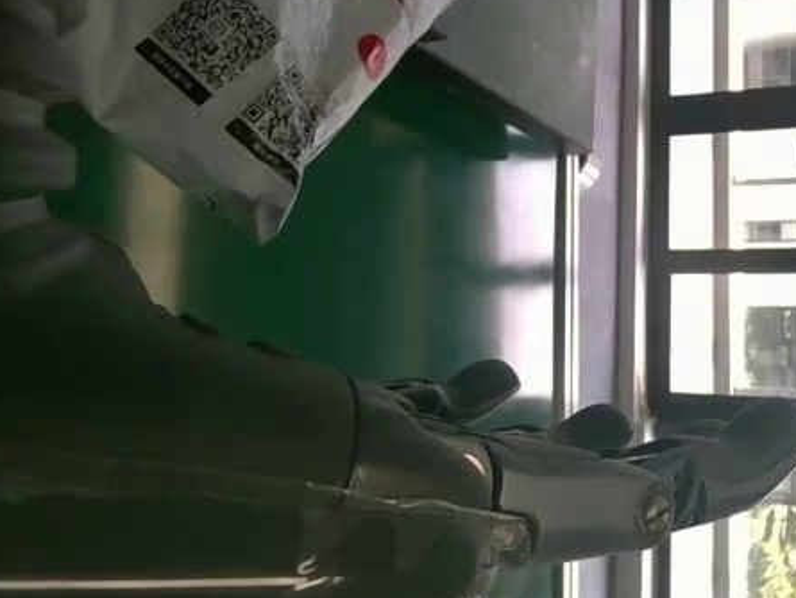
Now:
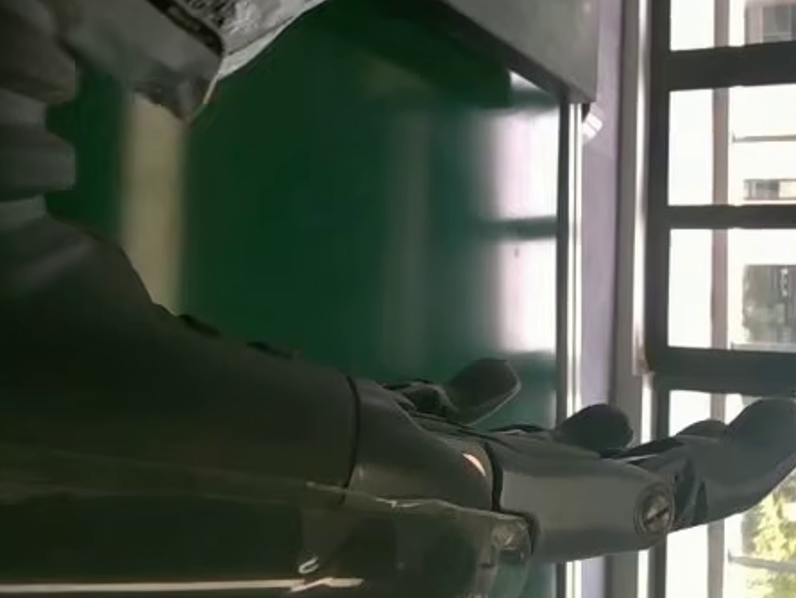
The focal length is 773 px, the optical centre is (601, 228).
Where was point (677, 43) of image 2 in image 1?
[676, 88]
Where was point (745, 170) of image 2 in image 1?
[745, 213]
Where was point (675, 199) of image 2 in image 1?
[676, 243]
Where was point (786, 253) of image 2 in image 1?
[788, 295]
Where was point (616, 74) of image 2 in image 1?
[615, 120]
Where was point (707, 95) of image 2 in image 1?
[707, 139]
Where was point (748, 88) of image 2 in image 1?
[748, 132]
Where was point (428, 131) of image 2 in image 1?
[424, 184]
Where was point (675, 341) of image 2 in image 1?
[677, 386]
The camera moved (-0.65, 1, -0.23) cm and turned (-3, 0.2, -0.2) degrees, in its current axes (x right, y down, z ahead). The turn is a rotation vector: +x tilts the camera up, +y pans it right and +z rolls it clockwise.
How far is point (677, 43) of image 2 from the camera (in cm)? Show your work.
Match in image 1: (676, 88)
Lens distortion: small
Without the rotation = (676, 88) rotated by (3, -0.2, 0.2) degrees = (675, 46)
Disparity in y = 46 - 43 = 3 px, too small to triangulate
Depth by eye ~ 279.9 cm
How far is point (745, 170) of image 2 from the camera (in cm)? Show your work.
Match in image 1: (745, 213)
Lens distortion: small
Without the rotation = (745, 213) rotated by (3, -0.2, 0.2) degrees = (743, 173)
Disparity in y = 173 - 170 = 3 px, too small to triangulate
Depth by eye ~ 268.9 cm
